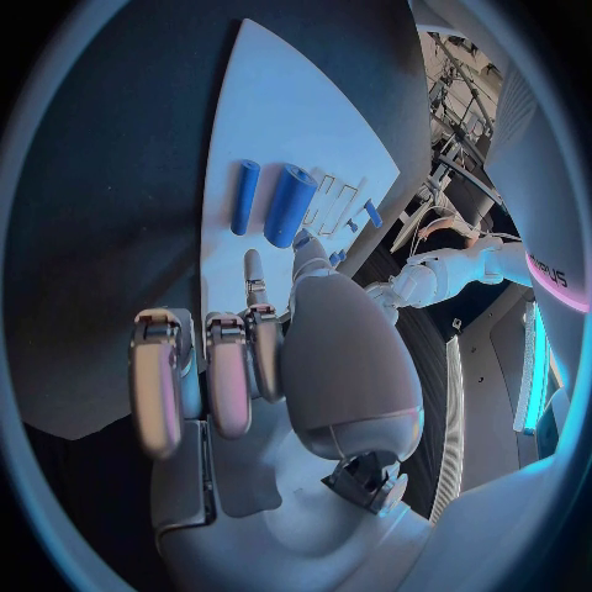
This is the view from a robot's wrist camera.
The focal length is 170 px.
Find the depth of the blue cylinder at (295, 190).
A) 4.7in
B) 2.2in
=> A
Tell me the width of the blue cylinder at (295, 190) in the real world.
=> 1.1in
